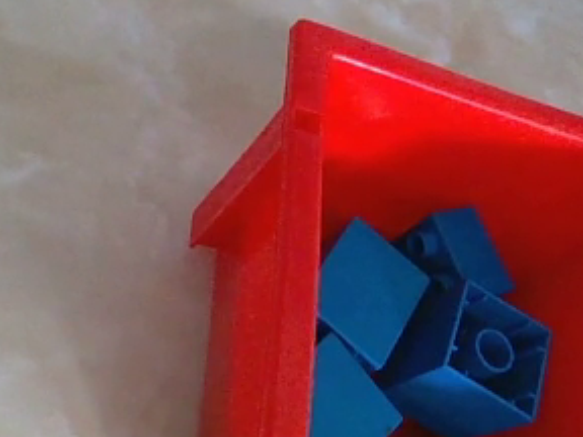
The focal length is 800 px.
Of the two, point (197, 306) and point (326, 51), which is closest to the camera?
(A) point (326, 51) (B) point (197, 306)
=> A
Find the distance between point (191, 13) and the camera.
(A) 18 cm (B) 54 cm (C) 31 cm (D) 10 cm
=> C
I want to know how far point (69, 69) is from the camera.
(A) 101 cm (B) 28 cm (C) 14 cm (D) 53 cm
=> B
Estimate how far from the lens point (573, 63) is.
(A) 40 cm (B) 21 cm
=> A
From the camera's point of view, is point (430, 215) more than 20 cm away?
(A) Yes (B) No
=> A
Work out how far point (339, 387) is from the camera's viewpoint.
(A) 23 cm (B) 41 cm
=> A
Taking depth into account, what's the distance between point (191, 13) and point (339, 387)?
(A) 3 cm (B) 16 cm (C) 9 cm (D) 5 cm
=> B
